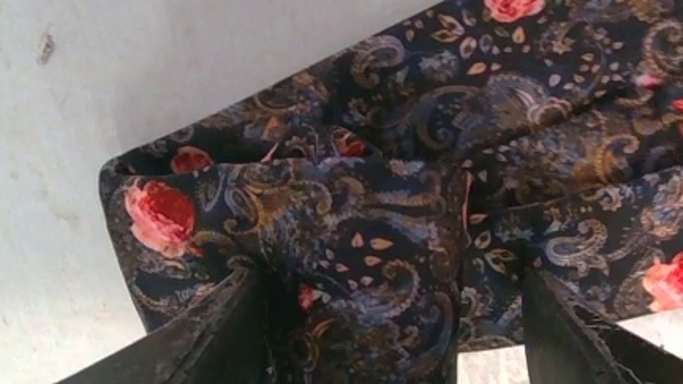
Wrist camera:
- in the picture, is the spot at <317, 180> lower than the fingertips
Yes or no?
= No.
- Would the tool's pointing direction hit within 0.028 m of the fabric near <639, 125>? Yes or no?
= No.
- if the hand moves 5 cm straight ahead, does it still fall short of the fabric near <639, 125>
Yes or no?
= No.
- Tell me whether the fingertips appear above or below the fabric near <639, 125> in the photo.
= Below.
